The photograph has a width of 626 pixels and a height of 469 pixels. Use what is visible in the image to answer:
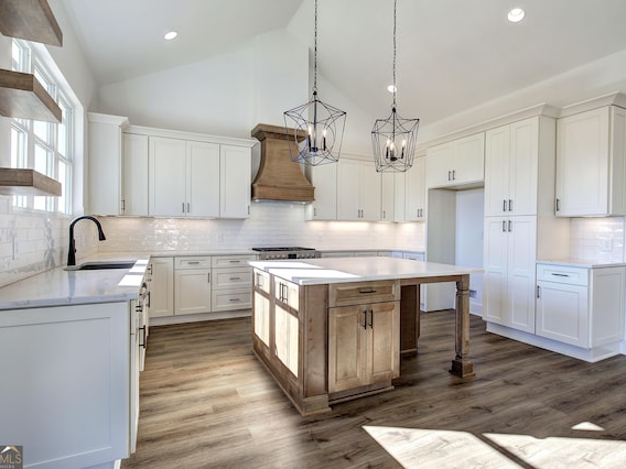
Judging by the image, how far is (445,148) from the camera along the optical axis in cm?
480

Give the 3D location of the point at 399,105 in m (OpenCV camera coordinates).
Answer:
(1.38, -2.07, 5.47)

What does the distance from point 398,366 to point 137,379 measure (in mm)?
1832

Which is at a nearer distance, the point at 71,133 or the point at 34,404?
the point at 34,404

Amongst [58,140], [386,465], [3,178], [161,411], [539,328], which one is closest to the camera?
[3,178]

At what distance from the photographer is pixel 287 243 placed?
5546 mm

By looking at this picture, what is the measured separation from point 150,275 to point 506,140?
4.37m

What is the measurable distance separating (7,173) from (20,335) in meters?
0.67

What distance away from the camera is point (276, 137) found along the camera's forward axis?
16.4 ft

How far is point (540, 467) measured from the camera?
183 centimetres

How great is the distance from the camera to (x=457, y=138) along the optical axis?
459 centimetres

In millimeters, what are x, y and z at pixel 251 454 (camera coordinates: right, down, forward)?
(-342, 1225, 1887)

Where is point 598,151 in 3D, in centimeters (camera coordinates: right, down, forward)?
(287, -84, 349)

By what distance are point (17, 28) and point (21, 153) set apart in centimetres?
91

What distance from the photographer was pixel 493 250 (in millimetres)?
4197

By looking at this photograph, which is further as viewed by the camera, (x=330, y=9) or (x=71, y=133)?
(x=330, y=9)

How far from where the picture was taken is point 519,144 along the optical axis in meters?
3.87

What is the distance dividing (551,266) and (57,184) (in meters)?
4.30

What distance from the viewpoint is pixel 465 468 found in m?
1.80

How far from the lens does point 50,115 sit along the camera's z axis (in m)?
1.62

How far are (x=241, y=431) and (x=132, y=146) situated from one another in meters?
3.64

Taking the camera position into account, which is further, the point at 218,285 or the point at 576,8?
the point at 218,285

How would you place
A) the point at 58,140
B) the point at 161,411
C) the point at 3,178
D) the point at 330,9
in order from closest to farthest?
the point at 3,178, the point at 161,411, the point at 58,140, the point at 330,9
